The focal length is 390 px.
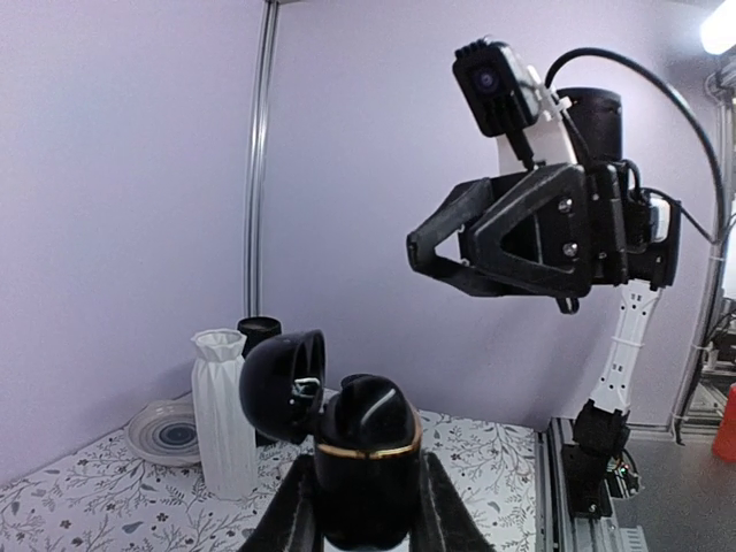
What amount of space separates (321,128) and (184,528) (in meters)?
0.801

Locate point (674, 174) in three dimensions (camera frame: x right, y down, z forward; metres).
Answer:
(0.603, -0.188, 0.582)

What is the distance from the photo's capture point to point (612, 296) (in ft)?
2.186

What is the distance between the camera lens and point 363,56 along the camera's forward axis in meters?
0.778

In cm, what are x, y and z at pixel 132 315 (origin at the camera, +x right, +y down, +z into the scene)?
(-41.9, 8.1, 62.2)

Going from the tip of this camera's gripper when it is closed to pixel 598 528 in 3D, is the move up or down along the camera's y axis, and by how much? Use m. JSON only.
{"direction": "down", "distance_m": 0.313}

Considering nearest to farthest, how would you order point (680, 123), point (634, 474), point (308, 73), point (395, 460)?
point (395, 460), point (634, 474), point (680, 123), point (308, 73)

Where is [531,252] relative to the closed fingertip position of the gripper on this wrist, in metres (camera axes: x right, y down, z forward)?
(0.082, -0.061, 0.088)

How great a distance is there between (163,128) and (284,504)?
2.435ft

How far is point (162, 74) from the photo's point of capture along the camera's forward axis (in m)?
0.602

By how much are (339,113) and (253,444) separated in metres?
0.678

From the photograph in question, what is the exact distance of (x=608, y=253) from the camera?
6.85 inches

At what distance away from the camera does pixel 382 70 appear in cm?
76.8

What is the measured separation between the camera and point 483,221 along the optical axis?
0.484 ft

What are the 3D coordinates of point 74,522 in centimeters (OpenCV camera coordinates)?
(-38.6, 33.5, 34.6)

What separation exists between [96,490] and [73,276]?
32.9 centimetres

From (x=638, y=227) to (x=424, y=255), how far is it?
0.713 ft

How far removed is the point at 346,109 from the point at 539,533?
859 mm

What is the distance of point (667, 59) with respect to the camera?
1.787ft

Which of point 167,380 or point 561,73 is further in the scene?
point 167,380

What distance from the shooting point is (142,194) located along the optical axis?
61.6 cm

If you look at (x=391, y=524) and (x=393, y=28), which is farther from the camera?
(x=393, y=28)

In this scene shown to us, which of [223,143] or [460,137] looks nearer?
[460,137]

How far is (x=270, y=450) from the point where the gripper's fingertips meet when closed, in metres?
0.594

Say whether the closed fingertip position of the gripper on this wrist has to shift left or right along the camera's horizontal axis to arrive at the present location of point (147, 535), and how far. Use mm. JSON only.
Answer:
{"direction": "left", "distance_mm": 277}

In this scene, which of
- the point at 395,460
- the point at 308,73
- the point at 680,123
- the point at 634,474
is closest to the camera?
the point at 395,460

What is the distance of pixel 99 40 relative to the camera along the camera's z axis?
0.457 m
